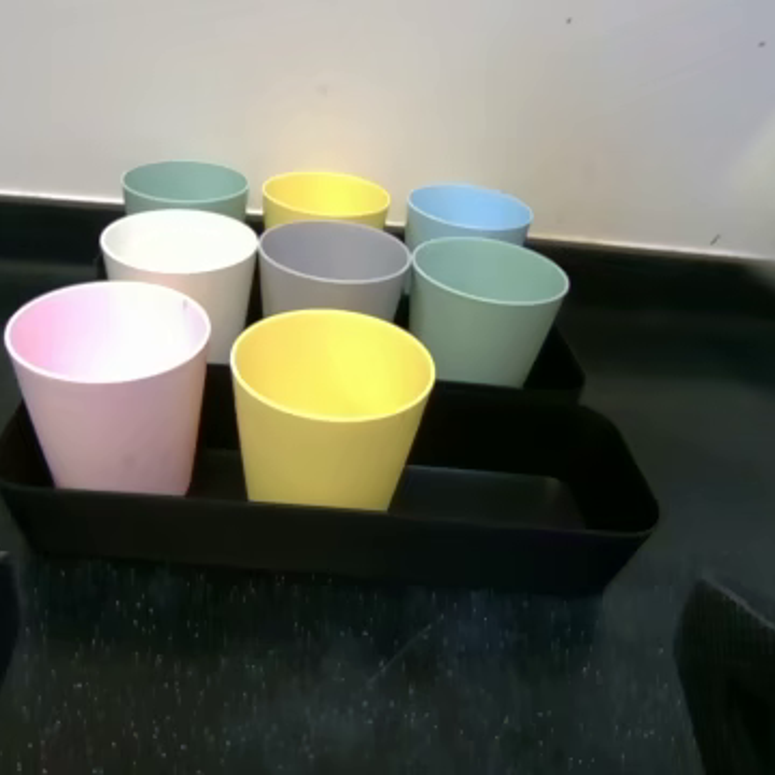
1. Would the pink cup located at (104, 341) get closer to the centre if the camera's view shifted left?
yes
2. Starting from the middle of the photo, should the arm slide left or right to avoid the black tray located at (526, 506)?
left
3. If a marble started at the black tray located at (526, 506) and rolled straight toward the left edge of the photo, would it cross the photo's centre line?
yes
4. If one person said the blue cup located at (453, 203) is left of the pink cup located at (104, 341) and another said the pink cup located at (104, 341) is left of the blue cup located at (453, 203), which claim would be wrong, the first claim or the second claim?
the first claim
